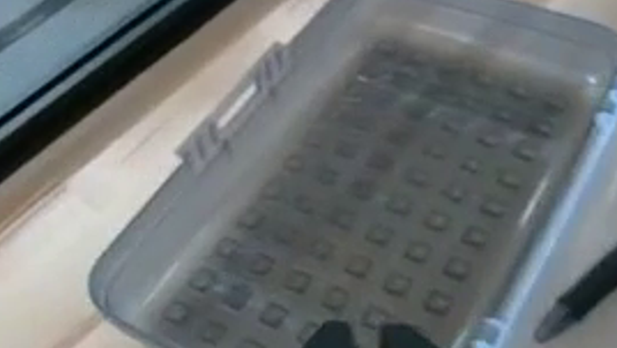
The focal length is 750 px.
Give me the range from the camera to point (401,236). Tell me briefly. Depth: 0.296 metres.
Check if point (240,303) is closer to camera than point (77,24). Yes
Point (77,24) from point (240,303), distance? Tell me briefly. I'd say 1.742 metres.
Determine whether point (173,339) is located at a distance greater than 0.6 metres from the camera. No
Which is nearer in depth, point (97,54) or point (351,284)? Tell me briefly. Point (351,284), by the look of it.
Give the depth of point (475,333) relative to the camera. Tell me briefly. 0.265 metres from the camera.
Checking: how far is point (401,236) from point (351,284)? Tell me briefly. They're about 0.030 metres apart.
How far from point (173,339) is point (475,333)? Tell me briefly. ~0.111 metres
